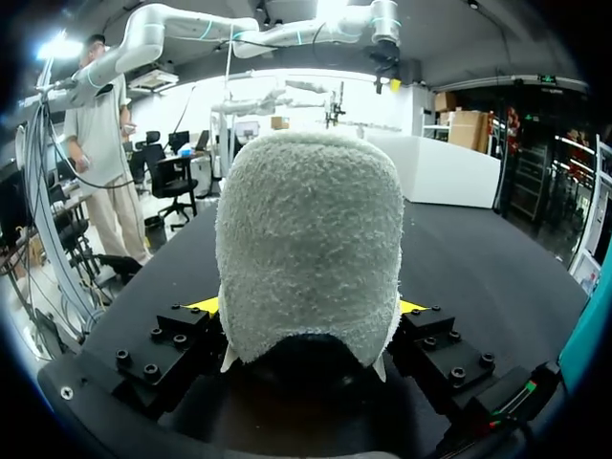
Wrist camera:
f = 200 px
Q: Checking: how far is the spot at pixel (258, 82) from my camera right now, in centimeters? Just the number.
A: 332.8
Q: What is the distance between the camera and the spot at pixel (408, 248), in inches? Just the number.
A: 8.8
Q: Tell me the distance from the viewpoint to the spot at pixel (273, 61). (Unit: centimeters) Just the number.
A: 339.7
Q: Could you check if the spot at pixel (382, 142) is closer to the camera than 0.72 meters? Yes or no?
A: Yes.
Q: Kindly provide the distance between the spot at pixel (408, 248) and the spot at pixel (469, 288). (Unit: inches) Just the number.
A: 3.7
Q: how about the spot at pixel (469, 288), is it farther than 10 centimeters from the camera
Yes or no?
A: Yes.
